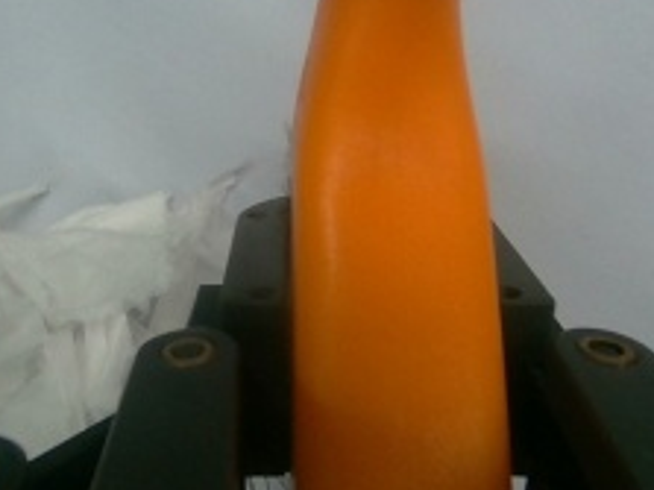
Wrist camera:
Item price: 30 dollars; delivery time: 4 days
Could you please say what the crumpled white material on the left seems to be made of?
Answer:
Thin plastic or tissue, it seems
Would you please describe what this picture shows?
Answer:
A smooth, long orange object is held between the black jaws of a gripper, with crumpled white material on the left and a plain pale surface behind.
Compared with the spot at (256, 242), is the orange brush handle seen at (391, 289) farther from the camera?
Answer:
no
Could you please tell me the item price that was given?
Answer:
30 dollars
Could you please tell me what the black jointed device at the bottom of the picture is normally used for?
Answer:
Gripping and holding objects
